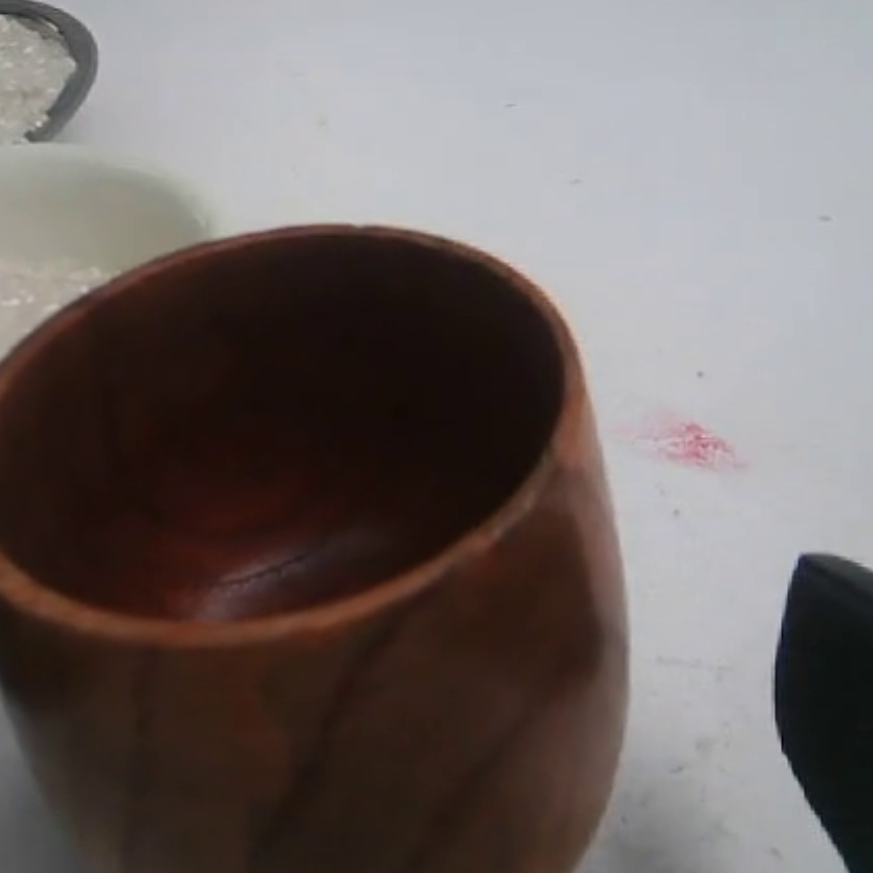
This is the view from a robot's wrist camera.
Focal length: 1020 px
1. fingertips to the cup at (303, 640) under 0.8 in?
No.
